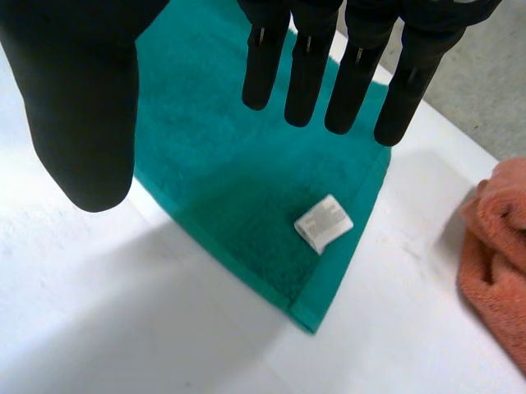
Estimate how far from the lens the green towel at (238, 163) is. A rough figure will do. ~223 mm
teleop here, will the white label at (323, 223) fit between the pads at 50 mm open? yep
Camera-to-white label at (323, 223) range? A rough figure will do. ~211 mm
